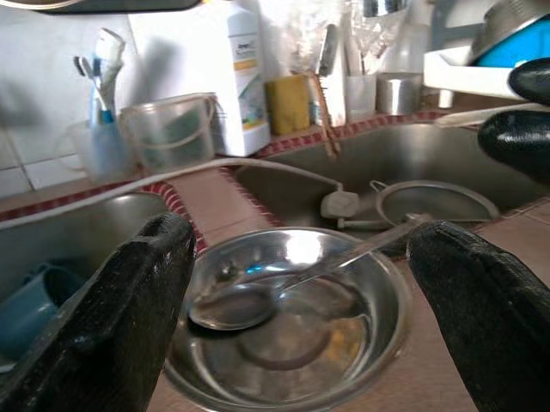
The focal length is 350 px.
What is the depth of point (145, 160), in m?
0.46
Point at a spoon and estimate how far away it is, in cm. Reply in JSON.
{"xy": [239, 306], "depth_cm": 22.8}
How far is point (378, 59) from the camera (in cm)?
58.8
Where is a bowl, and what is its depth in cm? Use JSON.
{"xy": [337, 330], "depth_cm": 21.0}
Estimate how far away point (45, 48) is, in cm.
44.7
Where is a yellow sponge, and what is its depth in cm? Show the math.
Position in the image: (287, 93)
Edge pixels: (285, 77), (292, 131)
Size in pixels = sqrt((292 - 285)^2 + (131 - 77)^2) = 54 px
Actual size: about 9.1 cm
Distance = focal length * actual size / size in pixels = 350 * 9.1 / 54 = 59.0 cm
